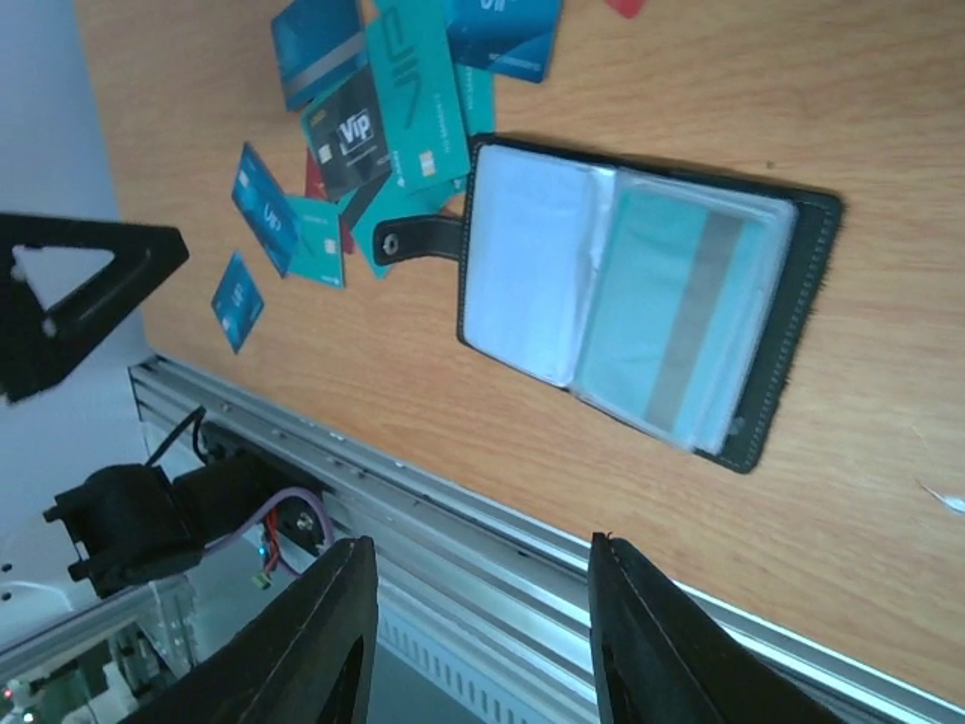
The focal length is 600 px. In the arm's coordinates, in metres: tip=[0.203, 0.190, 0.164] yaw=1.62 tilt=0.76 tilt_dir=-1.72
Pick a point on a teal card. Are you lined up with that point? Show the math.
Teal card: at (679, 309)
Where the gripper would land, going straight down: (789, 353)
Error right in the image ≈ -0.037 m
Error up in the image ≈ 0.011 m
Image right, in the arm's axes = (cos(yaw), sin(yaw)) = (cos(1.62), sin(1.62)) = (-0.049, 0.999)
Image up, in the arm's axes = (-sin(yaw), cos(yaw)) = (-0.999, -0.049)
Move = error right · image right + error up · image up = -0.037 · (-0.049, 0.999) + 0.011 · (-0.999, -0.049) = (-0.009, -0.038) m
Target = tip + move = (0.203, 0.190) + (-0.009, -0.038) = (0.194, 0.152) m
Length of the move = √((-0.009)² + (-0.038)²) = 0.039 m
Lined up (within 0.02 m)? 0.039 ≥ 0.02, so no
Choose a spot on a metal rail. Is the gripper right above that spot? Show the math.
Metal rail: at (498, 566)
Where the gripper would land, going straight down: (789, 353)
Error right in the image ≈ -0.135 m
Error up in the image ≈ -0.160 m
Image right, in the arm's axes = (cos(yaw), sin(yaw)) = (cos(1.62), sin(1.62)) = (-0.049, 0.999)
Image up, in the arm's axes = (-sin(yaw), cos(yaw)) = (-0.999, -0.049)
Move = error right · image right + error up · image up = -0.135 · (-0.049, 0.999) + (-0.160) · (-0.999, -0.049) = (0.166, -0.127) m
Target = tip + move = (0.203, 0.190) + (0.166, -0.127) = (0.369, 0.063) m
Length of the move = √(0.166² + (-0.127)²) = 0.209 m
Lined up (within 0.02 m)? 0.209 ≥ 0.02, so no
